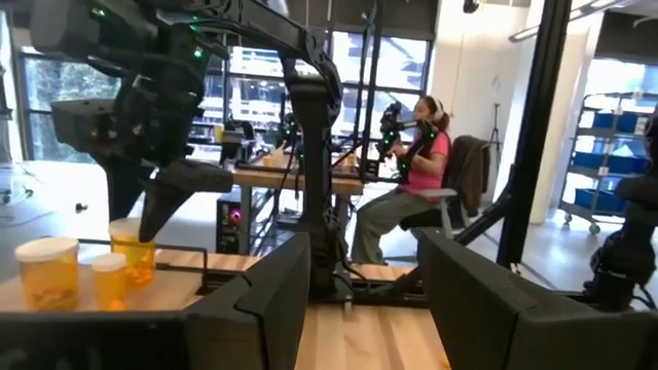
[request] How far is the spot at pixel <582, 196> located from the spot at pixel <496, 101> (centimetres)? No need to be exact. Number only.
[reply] 161
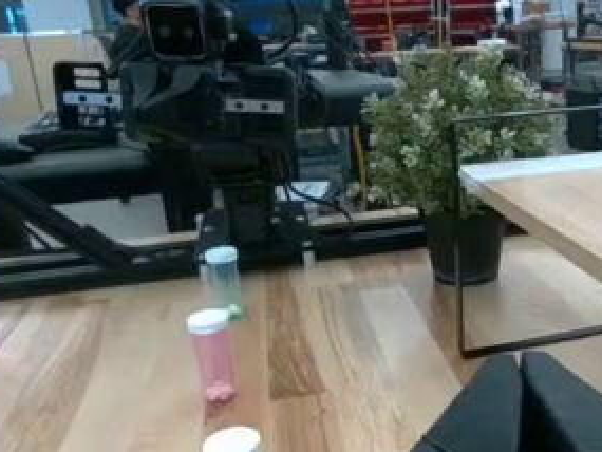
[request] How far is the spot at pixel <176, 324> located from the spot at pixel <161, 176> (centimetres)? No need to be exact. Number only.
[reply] 61
